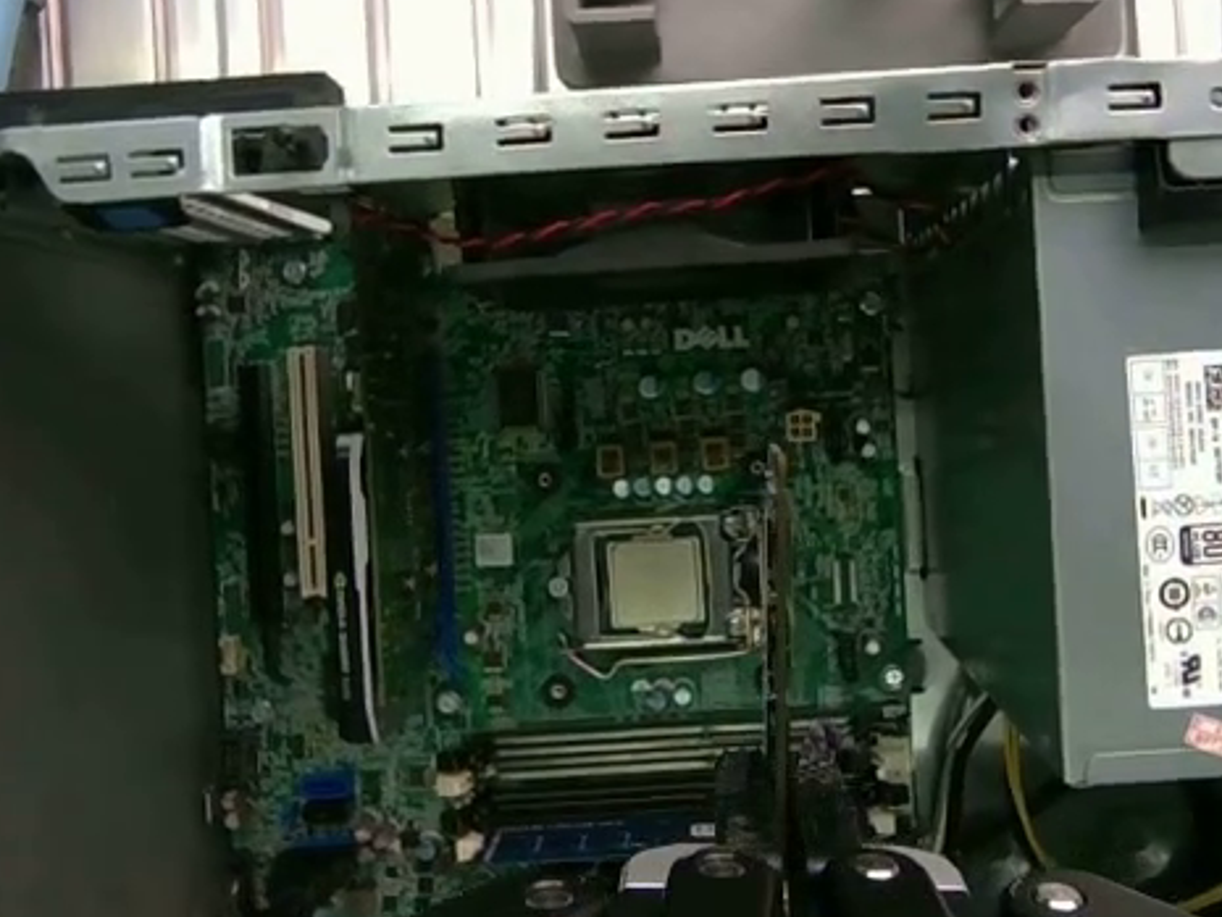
From this photo, how wide is the CPU socket at pixel 653,576?
1: 6 millimeters 2: 26 millimeters 3: 12 millimeters 4: 55 millimeters
4

